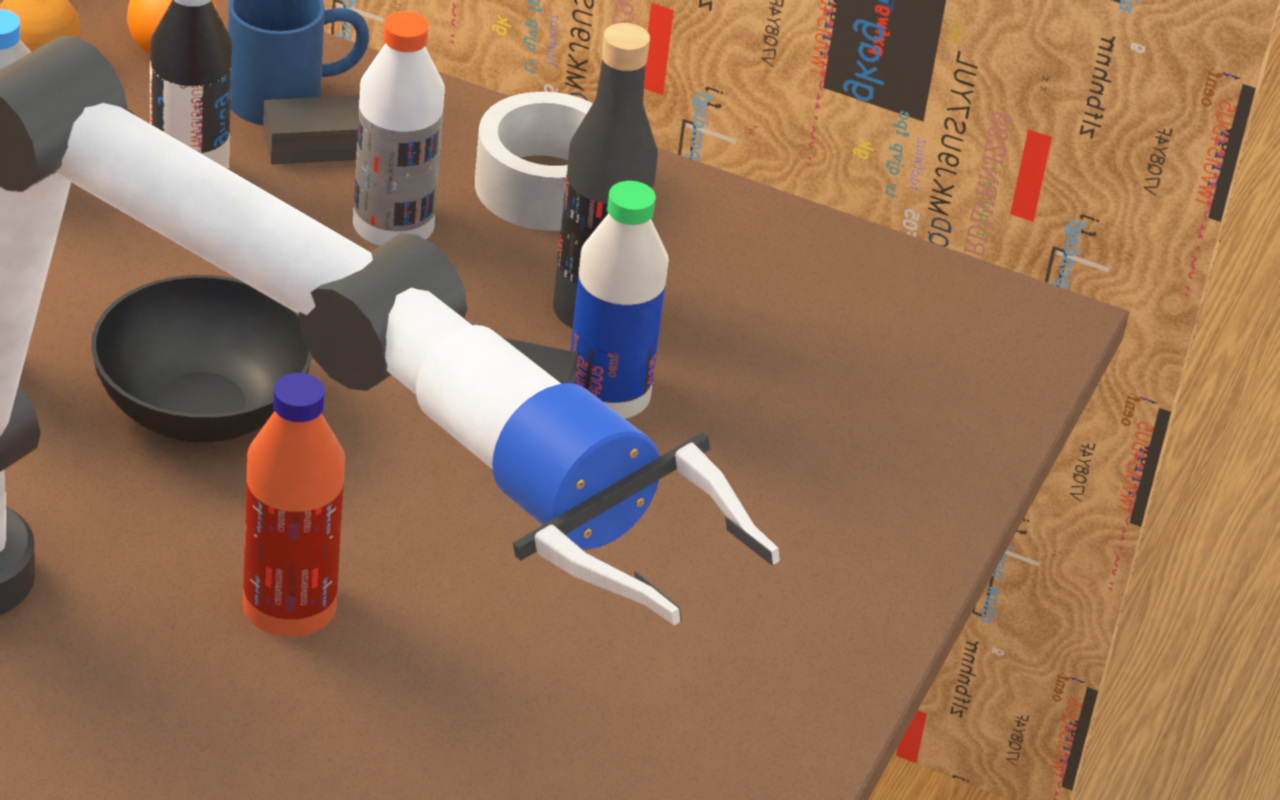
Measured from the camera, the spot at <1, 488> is 7 ft away.
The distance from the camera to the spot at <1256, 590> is 11 ft.
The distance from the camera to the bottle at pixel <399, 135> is 8 ft.
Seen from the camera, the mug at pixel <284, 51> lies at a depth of 8 ft.
